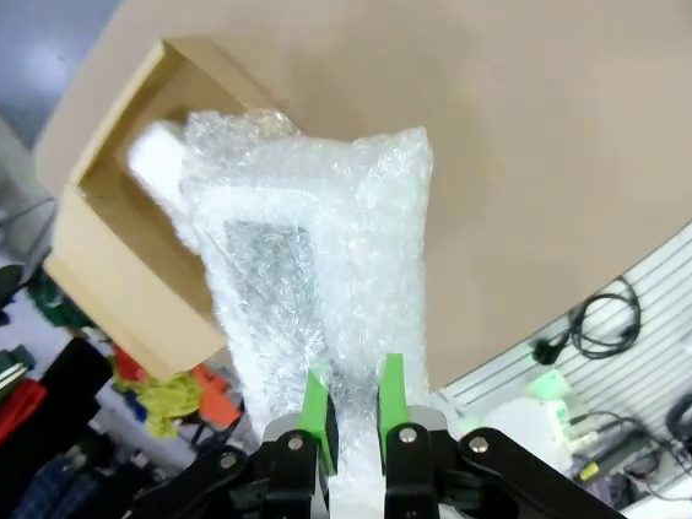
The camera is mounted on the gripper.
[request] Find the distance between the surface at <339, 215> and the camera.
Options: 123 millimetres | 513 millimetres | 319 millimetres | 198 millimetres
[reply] 123 millimetres
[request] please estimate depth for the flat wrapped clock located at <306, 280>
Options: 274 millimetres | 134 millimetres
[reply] 134 millimetres
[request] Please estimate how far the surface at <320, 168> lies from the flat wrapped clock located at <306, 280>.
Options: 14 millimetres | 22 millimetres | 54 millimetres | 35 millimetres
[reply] 35 millimetres
